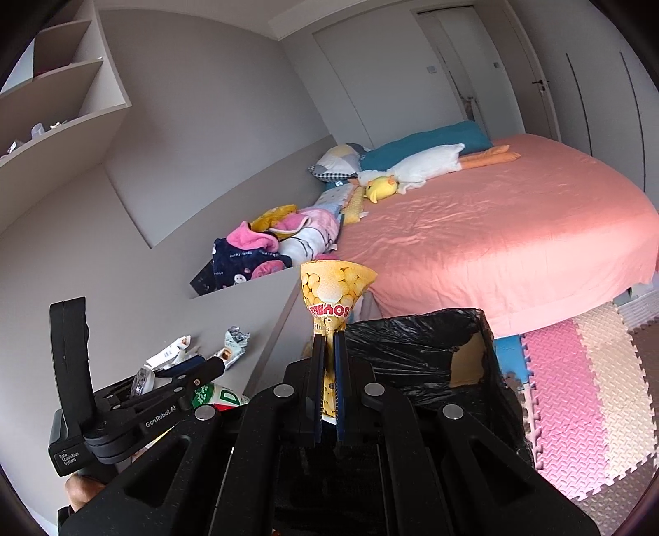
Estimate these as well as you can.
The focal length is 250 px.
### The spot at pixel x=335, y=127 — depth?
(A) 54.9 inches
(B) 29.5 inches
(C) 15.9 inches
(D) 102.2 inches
D

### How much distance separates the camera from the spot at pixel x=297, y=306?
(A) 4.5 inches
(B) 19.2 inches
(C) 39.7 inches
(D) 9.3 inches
B

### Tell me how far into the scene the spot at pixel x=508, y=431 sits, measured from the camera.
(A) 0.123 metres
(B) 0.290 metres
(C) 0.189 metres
C

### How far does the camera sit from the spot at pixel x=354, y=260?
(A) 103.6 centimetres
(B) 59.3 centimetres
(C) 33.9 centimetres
A

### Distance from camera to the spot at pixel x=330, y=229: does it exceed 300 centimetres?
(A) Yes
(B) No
B

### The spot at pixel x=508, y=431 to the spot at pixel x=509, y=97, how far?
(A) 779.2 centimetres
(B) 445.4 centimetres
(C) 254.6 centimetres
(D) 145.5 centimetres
B

